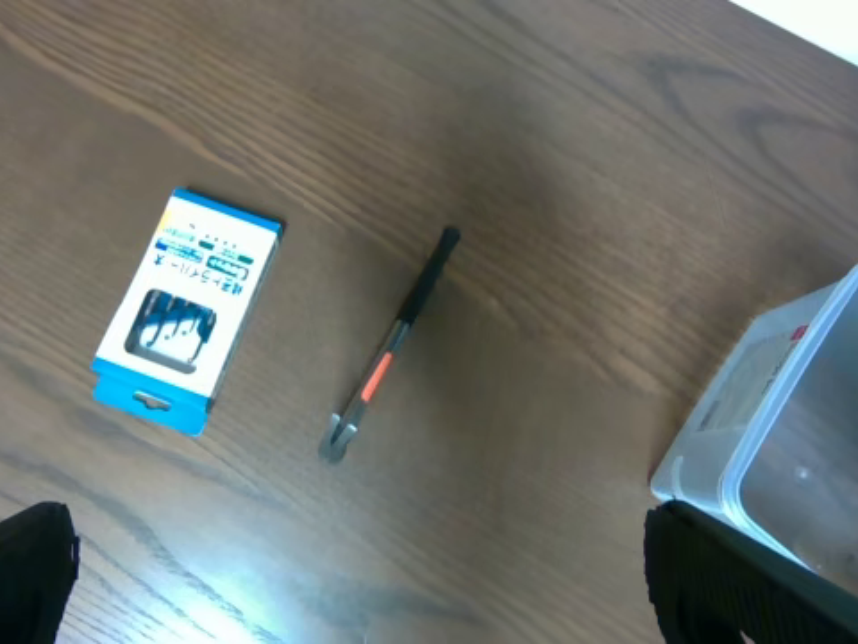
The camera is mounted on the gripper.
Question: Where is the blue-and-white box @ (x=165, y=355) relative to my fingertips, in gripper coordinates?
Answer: Left by 128 millimeters / down by 112 millimeters / forward by 256 millimeters

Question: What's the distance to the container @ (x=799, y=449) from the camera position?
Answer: 406 millimeters

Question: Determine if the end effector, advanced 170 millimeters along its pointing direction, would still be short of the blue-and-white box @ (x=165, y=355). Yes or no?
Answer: Yes

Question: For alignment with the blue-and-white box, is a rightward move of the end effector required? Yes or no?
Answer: No

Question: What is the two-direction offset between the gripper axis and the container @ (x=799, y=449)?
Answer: Right by 308 millimeters / down by 188 millimeters

